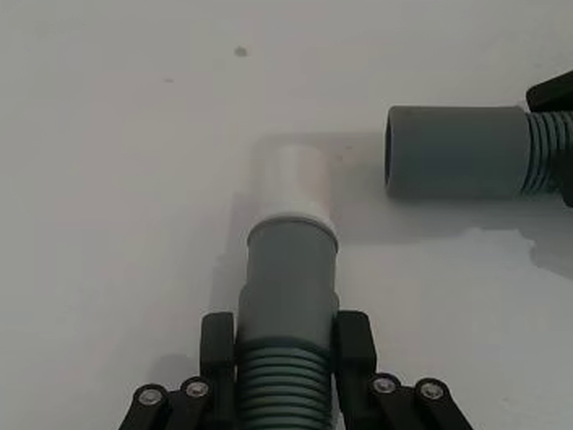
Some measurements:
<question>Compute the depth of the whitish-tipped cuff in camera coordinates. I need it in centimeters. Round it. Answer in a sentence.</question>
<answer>The whitish-tipped cuff has a depth from the camera of 15 cm.</answer>
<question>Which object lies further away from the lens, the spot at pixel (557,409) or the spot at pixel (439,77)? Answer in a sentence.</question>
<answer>When the spot at pixel (557,409) and the spot at pixel (439,77) are compared by camera distance, the farther is the spot at pixel (439,77).</answer>
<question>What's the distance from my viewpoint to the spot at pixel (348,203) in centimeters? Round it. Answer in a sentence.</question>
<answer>In camera coordinates, the spot at pixel (348,203) has a depth of 17 cm.</answer>
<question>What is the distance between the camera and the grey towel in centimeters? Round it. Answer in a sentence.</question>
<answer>I can't spot any grey towel.</answer>
